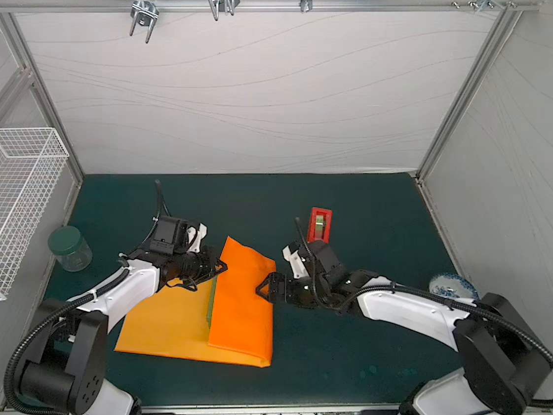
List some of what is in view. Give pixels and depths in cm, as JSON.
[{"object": "green lidded glass jar", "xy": [67, 244], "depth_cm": 93.1}, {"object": "metal bracket with bolts", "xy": [486, 0], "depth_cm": 78.8}]
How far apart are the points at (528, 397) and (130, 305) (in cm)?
54.8
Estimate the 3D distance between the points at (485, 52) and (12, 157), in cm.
119.6
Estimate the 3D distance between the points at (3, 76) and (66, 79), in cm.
15.5
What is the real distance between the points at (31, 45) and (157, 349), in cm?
82.9
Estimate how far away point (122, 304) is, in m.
0.54
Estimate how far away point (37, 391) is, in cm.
44.7
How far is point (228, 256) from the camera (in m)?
0.92
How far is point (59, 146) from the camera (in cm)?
80.1
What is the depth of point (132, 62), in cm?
96.4
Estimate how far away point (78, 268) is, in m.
1.01
